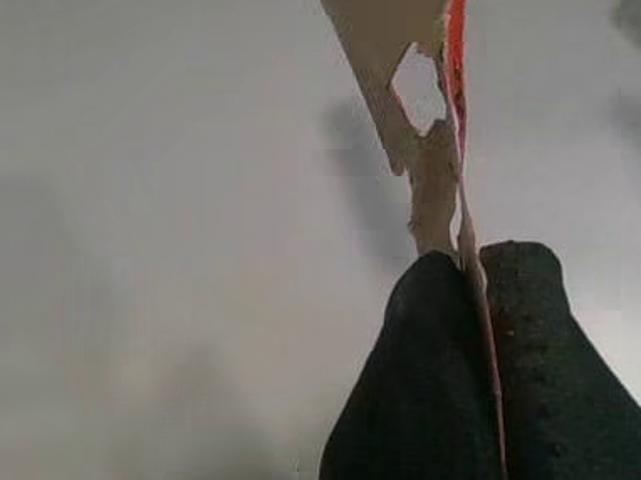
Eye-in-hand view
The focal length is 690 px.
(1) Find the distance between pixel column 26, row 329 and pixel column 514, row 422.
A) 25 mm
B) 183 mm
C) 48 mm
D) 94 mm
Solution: B
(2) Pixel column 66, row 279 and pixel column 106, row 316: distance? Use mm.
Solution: 23 mm
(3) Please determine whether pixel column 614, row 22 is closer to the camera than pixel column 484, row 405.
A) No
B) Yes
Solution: A
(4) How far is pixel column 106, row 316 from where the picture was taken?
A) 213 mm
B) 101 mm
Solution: A
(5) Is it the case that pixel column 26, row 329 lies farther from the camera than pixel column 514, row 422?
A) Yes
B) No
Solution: A
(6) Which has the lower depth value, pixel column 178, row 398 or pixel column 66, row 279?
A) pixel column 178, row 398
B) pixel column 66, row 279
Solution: A
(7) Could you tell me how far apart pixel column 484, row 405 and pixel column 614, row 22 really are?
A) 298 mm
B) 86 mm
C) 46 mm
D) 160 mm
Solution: A
